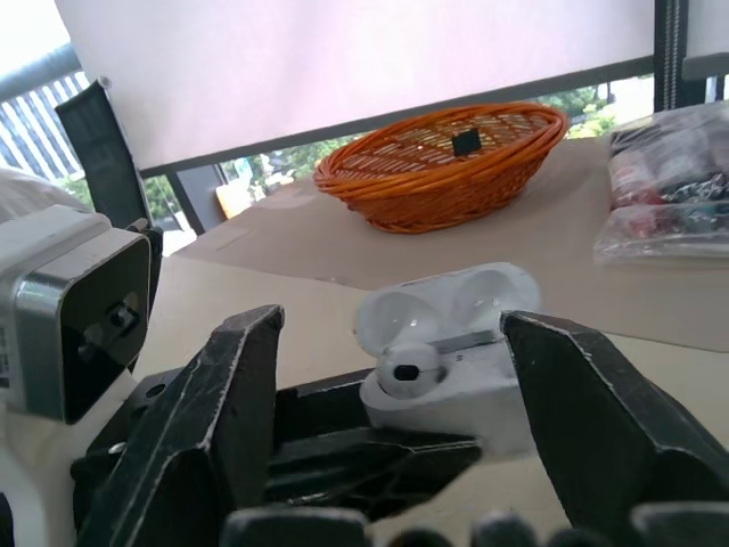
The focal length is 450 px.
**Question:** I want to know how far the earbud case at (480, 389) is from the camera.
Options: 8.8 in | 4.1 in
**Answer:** 4.1 in

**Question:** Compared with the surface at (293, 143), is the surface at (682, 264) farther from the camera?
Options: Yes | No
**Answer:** No

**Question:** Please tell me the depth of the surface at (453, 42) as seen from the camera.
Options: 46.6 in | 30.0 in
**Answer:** 30.0 in

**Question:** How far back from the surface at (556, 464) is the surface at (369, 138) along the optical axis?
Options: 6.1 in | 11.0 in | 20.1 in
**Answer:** 20.1 in

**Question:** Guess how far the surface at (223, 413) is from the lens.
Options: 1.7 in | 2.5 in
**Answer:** 2.5 in

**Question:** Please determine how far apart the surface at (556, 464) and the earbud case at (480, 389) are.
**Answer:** 1.1 in

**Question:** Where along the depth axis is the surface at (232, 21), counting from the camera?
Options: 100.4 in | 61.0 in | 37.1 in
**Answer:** 37.1 in

